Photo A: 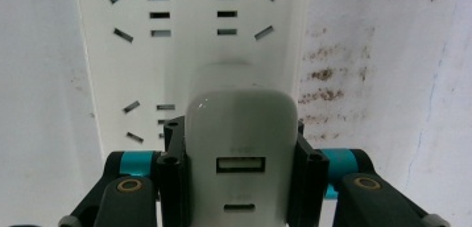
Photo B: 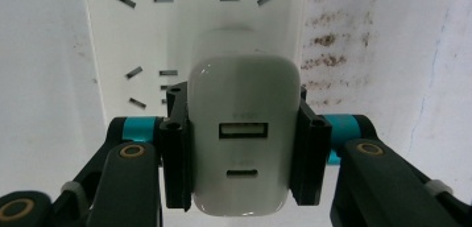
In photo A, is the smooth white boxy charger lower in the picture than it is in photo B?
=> Yes.
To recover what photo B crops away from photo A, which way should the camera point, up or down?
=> Up.
